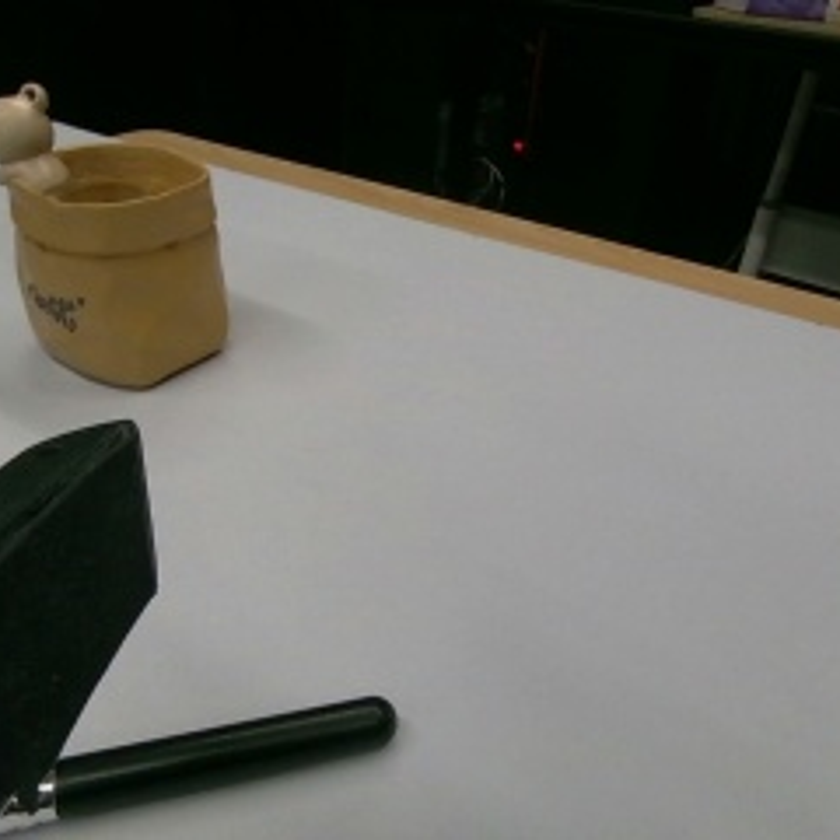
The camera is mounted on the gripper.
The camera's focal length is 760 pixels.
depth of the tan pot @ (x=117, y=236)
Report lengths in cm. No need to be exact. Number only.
27
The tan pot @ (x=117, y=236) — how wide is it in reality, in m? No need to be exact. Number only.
0.08
